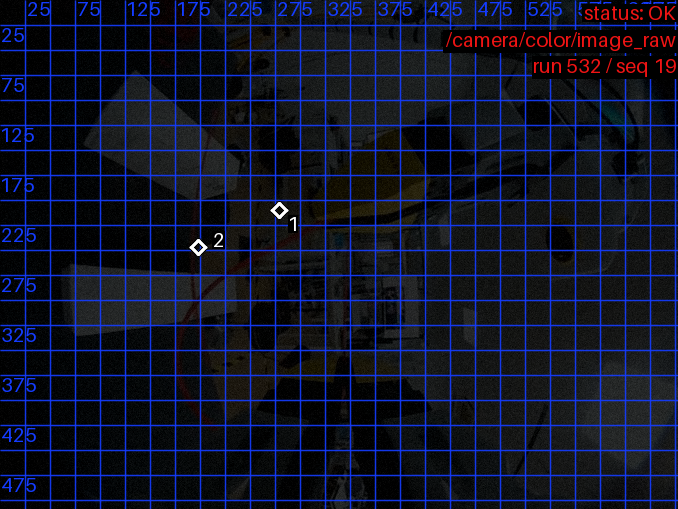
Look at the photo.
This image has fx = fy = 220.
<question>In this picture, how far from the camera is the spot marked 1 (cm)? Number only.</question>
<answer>251</answer>
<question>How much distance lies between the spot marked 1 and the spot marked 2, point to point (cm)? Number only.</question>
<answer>225</answer>
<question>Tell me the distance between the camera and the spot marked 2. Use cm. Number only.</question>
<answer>38</answer>
